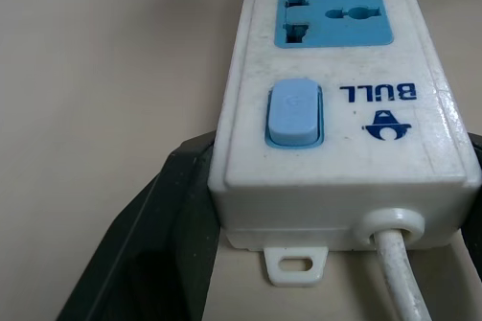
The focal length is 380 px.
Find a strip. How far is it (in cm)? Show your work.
Location: (341, 63)
Opposite edges: (221, 114), (433, 46)
Apparent size = √((433 - 221)² + (114 - 46)²) = 223 px
Real size ≈ 5.9 cm
Depth = focal length × real size / apparent size = 380 × 5.9 / 223 = 10.1 cm
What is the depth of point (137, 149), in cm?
12.1
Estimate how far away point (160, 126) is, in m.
0.127
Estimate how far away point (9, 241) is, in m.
0.100
